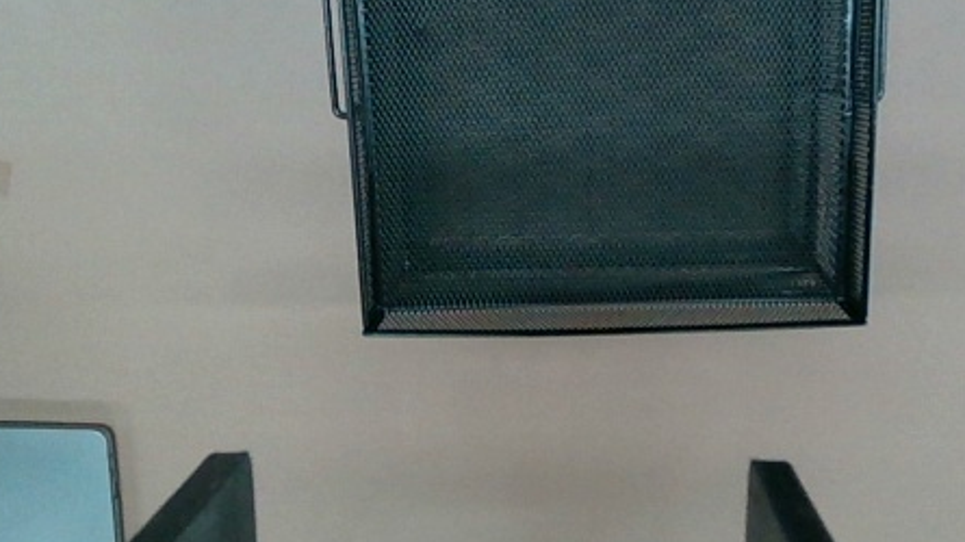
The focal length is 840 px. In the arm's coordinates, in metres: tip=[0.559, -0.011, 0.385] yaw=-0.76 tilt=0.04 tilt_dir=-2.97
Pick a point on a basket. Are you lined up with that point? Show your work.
Basket: at (564, 144)
Where the gripper would land: (553, 175)
Error right in the picture ≈ 0.008 m
Error up in the picture ≈ 0.020 m
Picture right, in the arm's axes = (cos(yaw), sin(yaw)) = (cos(-0.76), sin(-0.76)) = (0.725, -0.689)
Picture up, in the arm's axes = (-sin(yaw), cos(yaw)) = (0.689, 0.725)
Move = error right · picture right + error up · picture up = 0.008 · (0.725, -0.689) + 0.020 · (0.689, 0.725) = (0.020, 0.009) m
Goal = tip + move = (0.559, -0.011) + (0.020, 0.009) = (0.579, -0.002) m
Length of the move = √(0.020² + 0.009²) = 0.022 m
Lined up (within 0.02 m)? 0.022 ≥ 0.02, so no
